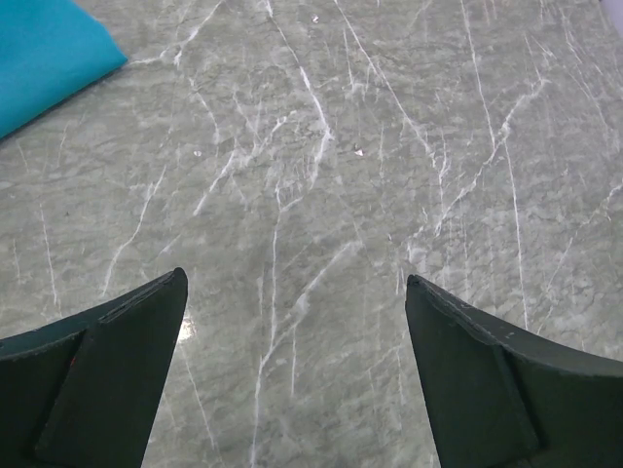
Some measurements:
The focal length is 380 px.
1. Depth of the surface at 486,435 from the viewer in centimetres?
It's about 8.2 cm away.
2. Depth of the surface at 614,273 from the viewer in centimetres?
It's about 47.8 cm away.
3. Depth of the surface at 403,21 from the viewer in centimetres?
It's about 53.4 cm away.
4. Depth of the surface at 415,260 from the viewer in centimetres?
It's about 40.5 cm away.
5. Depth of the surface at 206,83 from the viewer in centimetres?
It's about 41.1 cm away.
